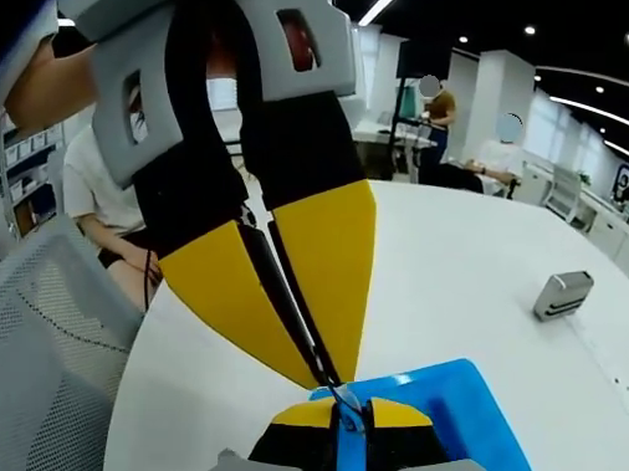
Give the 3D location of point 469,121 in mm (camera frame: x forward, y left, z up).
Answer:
(3374, -2343, 1919)

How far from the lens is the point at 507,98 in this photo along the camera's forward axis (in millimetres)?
2623

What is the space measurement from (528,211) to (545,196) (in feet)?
6.675

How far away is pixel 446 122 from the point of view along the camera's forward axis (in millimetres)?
1985

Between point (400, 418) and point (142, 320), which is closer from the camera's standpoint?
point (400, 418)

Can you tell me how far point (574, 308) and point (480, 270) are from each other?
18.1 centimetres

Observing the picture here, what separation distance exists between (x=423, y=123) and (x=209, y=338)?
185.7 cm

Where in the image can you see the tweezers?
(286, 303)

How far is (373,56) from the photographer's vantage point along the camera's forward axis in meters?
3.454

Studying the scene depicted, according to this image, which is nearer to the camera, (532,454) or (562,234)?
(532,454)

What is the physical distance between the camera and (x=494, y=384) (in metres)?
0.179

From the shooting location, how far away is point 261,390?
18.7 cm

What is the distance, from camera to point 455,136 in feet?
11.862

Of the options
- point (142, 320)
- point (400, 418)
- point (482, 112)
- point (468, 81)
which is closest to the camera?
point (400, 418)

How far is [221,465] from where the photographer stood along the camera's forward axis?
0.148ft

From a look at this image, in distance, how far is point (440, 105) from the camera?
77.95 inches

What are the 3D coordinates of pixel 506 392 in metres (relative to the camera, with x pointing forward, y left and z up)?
(0.168, -0.182, -0.147)

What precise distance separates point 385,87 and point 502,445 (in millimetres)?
4423
